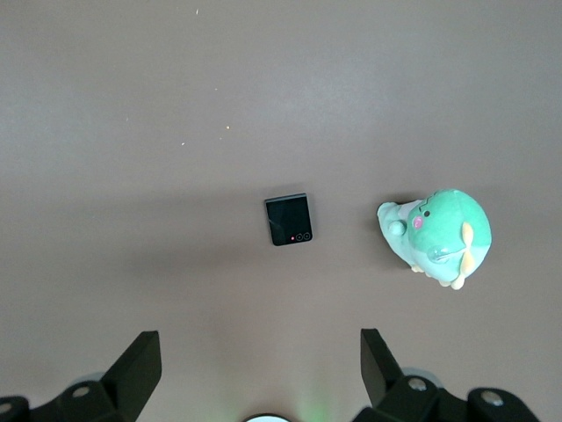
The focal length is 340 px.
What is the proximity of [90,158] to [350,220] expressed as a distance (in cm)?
45.7

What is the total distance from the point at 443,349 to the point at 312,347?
254mm

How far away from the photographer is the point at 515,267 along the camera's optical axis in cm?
62.0

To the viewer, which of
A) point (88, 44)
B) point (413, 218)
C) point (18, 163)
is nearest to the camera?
point (413, 218)

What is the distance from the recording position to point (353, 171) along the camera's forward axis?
1.907 ft

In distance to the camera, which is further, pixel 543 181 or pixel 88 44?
pixel 543 181

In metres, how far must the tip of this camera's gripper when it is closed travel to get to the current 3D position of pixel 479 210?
0.38

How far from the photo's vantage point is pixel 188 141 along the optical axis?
1.861ft

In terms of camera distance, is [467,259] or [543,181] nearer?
[467,259]

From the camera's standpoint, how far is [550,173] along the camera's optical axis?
58.4cm

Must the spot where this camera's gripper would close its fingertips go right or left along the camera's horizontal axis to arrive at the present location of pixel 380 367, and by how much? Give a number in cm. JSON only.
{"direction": "right", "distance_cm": 4.4}

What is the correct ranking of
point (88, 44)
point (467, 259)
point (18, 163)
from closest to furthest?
point (467, 259) < point (88, 44) < point (18, 163)

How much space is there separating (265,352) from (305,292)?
0.478ft

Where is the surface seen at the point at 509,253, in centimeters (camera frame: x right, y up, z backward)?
(41.3, -7.5, -61.4)

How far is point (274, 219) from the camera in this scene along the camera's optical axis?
583 millimetres

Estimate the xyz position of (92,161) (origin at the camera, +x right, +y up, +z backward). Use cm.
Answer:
(-32.3, 8.7, -57.2)

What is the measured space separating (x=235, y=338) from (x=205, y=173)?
31.4 centimetres

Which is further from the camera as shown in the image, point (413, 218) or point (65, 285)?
point (65, 285)

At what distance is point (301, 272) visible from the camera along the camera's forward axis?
61.8 centimetres

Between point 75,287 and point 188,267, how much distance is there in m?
0.21

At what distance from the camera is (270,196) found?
58.9 centimetres

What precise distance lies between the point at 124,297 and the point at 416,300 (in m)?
0.54

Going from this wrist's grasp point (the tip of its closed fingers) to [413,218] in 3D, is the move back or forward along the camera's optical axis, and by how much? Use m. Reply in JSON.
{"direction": "forward", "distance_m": 0.302}

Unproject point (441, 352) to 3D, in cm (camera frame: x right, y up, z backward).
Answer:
(30.7, -27.3, -65.5)

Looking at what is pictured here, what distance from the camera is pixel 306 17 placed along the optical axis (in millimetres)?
529

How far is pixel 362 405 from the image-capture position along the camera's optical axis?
679 mm

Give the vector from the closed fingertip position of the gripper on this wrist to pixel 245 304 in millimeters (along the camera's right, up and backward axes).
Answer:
(-59, -111, -465)
